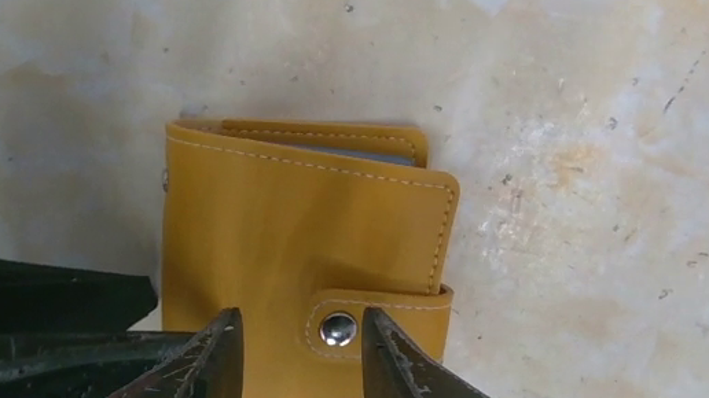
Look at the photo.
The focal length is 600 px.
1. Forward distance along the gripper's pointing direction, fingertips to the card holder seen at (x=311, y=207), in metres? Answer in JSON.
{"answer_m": 0.025}
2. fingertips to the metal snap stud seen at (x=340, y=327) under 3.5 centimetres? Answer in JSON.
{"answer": true}
